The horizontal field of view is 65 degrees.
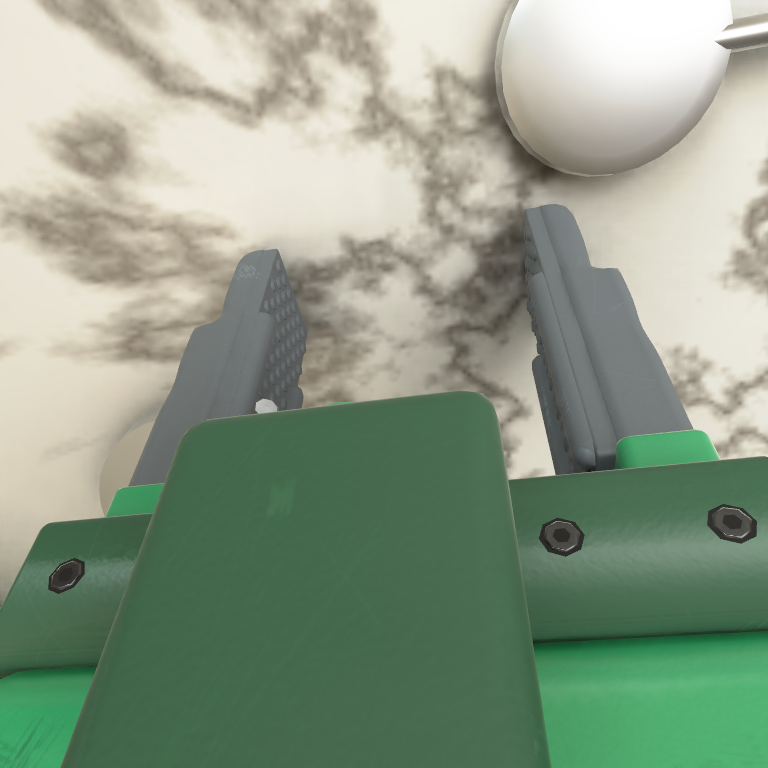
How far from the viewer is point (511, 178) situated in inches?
5.79

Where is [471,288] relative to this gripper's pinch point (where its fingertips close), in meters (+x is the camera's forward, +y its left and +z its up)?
(0.004, -0.017, -0.003)

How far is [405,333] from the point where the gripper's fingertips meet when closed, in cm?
1.8

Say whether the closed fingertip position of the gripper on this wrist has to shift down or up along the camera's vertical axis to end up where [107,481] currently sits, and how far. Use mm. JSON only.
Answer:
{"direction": "down", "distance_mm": 58}

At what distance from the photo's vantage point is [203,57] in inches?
5.54

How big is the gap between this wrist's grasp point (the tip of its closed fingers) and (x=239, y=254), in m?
0.04

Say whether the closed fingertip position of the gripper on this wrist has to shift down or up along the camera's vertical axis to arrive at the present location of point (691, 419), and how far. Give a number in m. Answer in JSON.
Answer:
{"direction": "down", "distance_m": 0.038}

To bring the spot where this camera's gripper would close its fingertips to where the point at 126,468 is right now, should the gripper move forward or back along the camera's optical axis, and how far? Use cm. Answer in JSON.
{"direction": "forward", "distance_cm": 2.8}

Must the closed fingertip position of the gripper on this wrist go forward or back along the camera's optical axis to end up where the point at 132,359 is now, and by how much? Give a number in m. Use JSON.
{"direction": "forward", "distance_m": 0.022}

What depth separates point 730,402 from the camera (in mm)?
168

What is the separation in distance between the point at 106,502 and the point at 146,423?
0.114 ft

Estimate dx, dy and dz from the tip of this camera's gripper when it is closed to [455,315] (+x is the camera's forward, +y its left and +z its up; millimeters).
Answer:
(8, -14, -9)

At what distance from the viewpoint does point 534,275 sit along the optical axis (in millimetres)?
123

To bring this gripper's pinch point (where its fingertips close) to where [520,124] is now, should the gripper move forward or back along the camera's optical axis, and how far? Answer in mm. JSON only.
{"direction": "back", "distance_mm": 24}

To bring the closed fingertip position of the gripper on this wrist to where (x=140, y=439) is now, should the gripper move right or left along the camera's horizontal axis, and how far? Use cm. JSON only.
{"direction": "left", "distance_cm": 7.7}

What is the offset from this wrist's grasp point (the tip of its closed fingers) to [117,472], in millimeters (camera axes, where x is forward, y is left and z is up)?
(29, 87, -55)

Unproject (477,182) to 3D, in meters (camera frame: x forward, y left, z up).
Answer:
(0.148, -0.023, 0.049)

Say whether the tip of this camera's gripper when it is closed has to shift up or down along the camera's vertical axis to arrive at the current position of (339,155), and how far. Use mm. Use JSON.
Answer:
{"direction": "up", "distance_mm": 28}
